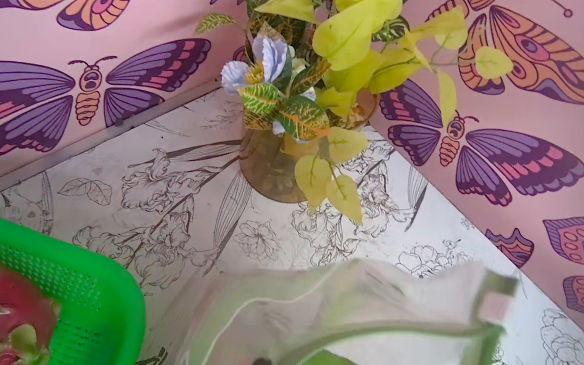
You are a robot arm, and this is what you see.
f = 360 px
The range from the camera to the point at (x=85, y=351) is 37.0 cm.
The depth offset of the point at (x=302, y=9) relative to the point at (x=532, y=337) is -15.2 cm.
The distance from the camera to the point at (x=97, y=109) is 50.4 cm.
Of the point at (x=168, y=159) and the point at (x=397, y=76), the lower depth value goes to the point at (x=397, y=76).
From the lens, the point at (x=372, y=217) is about 54.5 cm away.
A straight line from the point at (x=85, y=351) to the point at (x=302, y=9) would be 39.9 cm long.
